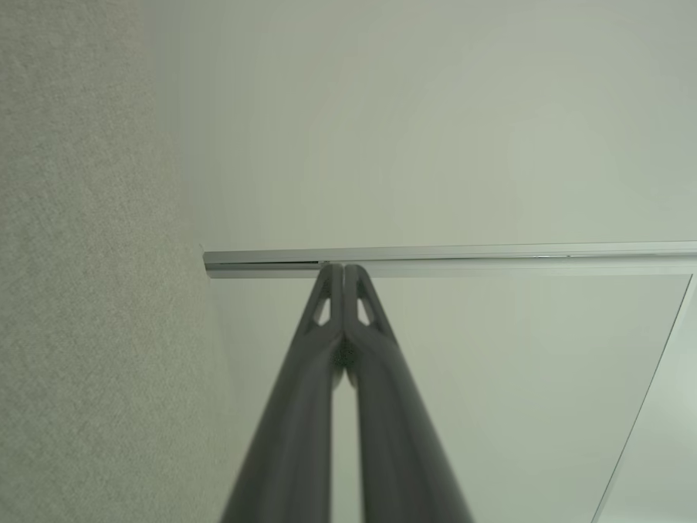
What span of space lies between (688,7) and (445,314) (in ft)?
2.237

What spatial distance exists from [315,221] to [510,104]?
16.01 inches

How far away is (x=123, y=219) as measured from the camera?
267 millimetres

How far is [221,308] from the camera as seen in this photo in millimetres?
835

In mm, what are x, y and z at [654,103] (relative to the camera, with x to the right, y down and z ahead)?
(535, -277, 622)

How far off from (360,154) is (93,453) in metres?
0.573

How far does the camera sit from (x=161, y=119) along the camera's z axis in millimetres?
342

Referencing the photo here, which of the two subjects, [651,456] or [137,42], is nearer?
[137,42]

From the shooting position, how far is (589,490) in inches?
41.52

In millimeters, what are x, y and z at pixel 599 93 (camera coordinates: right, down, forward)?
(432, -288, 618)

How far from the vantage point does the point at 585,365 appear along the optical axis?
0.902 m

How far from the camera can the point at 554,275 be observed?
796 mm

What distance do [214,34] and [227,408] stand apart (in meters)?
0.560

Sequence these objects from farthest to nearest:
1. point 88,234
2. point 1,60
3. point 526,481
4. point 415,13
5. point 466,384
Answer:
point 526,481, point 466,384, point 415,13, point 88,234, point 1,60

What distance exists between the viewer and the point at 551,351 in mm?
886

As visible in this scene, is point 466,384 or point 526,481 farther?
point 526,481

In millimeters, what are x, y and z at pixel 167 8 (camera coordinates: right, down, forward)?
(-281, -394, 564)

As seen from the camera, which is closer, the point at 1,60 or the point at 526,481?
the point at 1,60

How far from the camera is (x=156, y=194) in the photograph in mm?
321

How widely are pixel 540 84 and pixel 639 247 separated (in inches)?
16.15

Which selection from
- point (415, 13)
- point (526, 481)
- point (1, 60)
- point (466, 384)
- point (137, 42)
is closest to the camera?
point (1, 60)

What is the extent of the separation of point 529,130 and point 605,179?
18.7cm

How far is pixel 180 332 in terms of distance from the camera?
35.3cm
